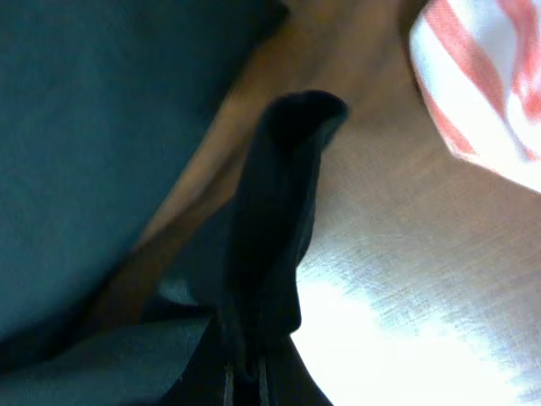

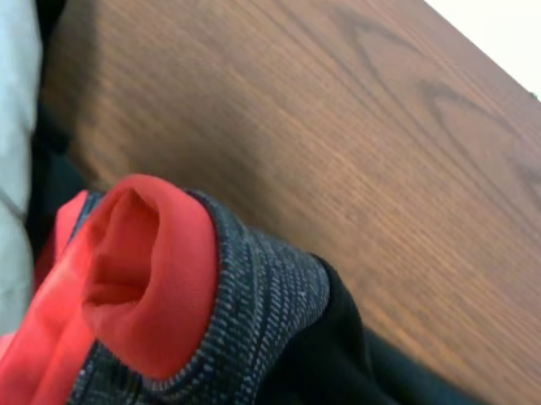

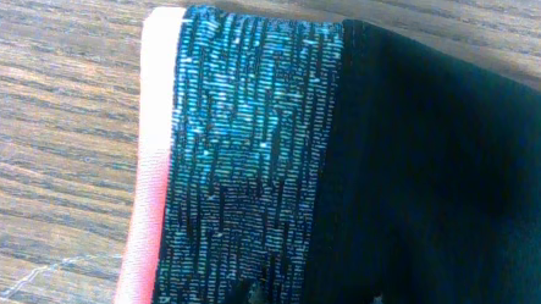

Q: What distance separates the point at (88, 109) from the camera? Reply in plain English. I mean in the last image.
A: 11.3 cm from the camera.
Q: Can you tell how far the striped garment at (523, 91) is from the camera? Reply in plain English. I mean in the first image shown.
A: About 11.1 cm.
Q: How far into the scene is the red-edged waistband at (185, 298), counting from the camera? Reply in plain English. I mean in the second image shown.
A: It's roughly 6.7 cm from the lens.
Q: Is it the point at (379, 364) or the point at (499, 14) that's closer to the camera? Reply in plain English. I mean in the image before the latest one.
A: The point at (379, 364), I think.
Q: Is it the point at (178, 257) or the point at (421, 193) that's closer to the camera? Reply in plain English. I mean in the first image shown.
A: The point at (421, 193).
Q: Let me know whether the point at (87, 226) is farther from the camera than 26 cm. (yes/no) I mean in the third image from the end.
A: No
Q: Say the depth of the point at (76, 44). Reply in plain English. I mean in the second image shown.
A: Its depth is about 21.9 cm.
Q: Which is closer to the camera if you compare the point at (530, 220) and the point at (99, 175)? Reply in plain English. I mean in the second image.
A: That would be the point at (99, 175).
